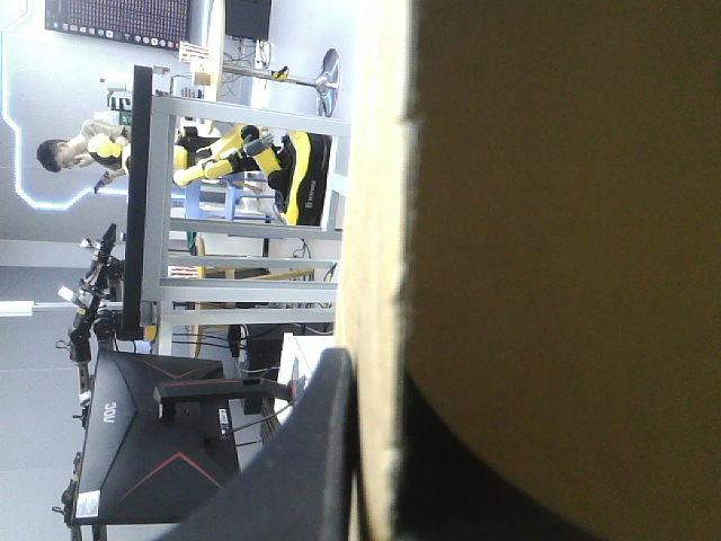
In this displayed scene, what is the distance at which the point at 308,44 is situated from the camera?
163.73 inches

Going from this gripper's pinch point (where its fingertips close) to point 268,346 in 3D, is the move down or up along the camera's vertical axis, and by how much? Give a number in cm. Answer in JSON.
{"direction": "down", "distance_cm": 42.4}

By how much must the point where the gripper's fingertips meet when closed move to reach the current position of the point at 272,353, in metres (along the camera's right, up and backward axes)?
(-0.372, -0.454, -2.325)

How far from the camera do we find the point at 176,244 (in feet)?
14.354

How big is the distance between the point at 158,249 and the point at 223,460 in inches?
26.85

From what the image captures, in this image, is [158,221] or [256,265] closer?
[158,221]

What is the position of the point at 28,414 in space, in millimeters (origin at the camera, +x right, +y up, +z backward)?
(-2022, -1060, -3478)

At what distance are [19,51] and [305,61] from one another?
2.632 m

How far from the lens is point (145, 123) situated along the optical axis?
1.561 m

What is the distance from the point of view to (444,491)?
6.7cm

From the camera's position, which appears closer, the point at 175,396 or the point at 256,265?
the point at 175,396

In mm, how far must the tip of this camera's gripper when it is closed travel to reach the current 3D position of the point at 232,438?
1576

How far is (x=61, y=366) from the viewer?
12.819ft

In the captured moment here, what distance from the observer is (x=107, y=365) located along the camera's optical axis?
176.1cm

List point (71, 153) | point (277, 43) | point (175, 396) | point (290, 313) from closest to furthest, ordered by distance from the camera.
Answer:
1. point (175, 396)
2. point (290, 313)
3. point (71, 153)
4. point (277, 43)

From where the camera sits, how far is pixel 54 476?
308.6 centimetres

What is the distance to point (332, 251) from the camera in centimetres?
360.4

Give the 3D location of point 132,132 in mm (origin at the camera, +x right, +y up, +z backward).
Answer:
(-621, 306, -1556)

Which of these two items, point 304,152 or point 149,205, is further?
point 304,152

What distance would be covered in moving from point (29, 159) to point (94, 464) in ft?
14.744

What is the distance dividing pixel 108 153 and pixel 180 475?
2312mm

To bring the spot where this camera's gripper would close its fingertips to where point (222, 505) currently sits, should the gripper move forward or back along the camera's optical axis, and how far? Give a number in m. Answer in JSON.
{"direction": "back", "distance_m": 0.055}

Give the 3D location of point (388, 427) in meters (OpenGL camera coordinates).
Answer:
(0.005, -0.028, -0.083)

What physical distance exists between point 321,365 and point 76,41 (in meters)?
5.783

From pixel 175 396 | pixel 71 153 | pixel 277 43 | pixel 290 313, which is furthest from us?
pixel 277 43

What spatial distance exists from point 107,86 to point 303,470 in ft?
9.041

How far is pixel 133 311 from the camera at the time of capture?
1.776 m
